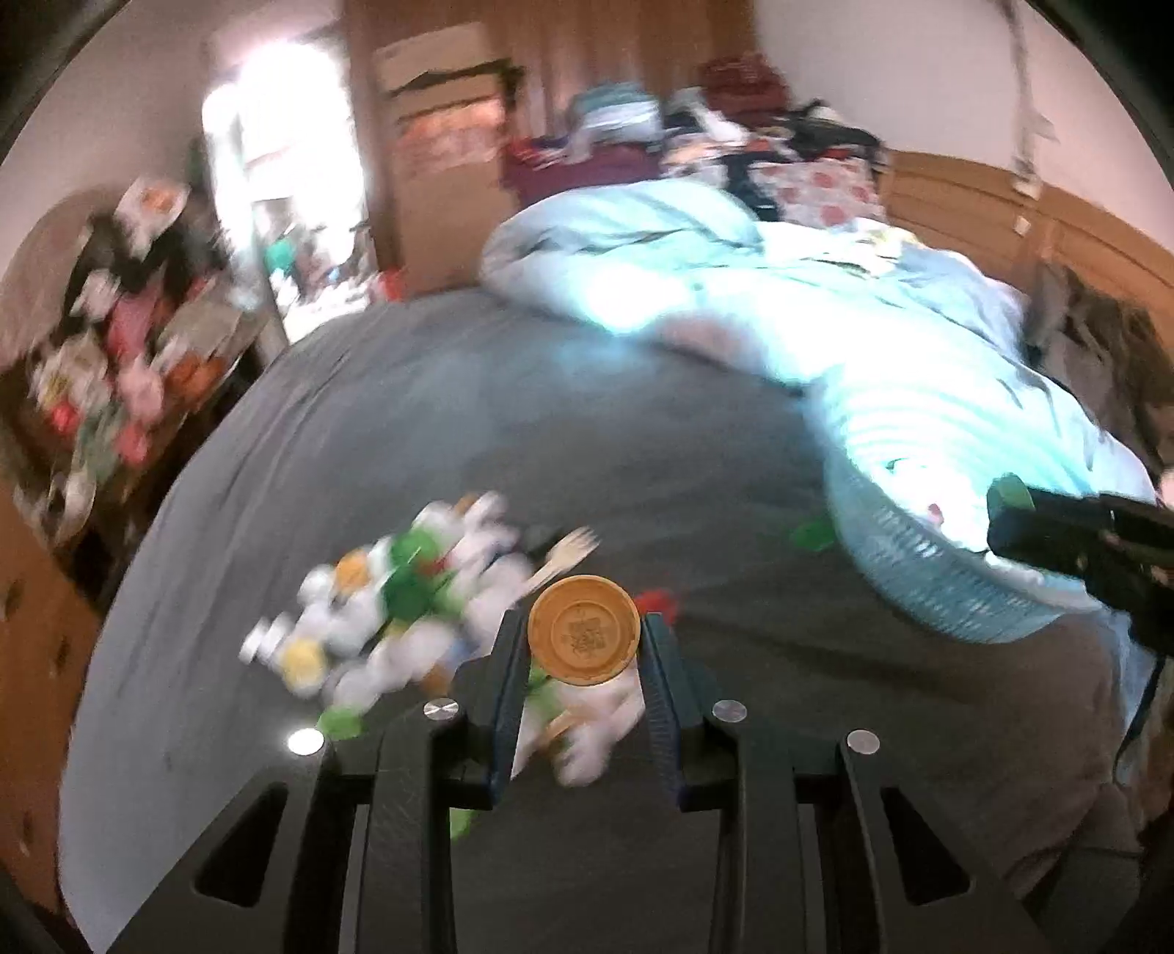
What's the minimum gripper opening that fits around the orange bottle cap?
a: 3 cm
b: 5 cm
a
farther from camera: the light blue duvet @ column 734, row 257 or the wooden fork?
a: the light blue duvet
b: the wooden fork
a
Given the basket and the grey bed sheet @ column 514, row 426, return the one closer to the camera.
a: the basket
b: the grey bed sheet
a
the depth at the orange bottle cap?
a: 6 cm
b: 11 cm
b
